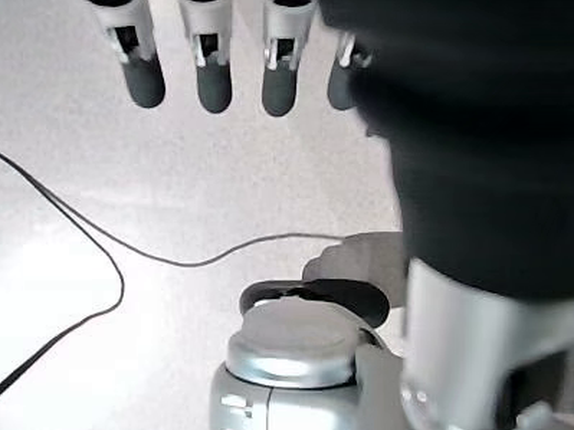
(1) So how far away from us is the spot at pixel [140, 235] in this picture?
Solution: ~59.7 cm
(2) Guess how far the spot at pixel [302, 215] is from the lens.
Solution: ~62.5 cm
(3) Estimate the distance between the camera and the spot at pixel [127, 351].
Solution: ~54.5 cm
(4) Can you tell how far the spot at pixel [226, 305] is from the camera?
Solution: ~57.7 cm
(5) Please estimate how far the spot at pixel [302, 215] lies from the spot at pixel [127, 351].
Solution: ~30.1 cm
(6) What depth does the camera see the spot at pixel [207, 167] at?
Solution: ~63.0 cm
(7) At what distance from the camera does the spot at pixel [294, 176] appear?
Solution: ~63.9 cm
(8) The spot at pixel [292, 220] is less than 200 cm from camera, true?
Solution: yep
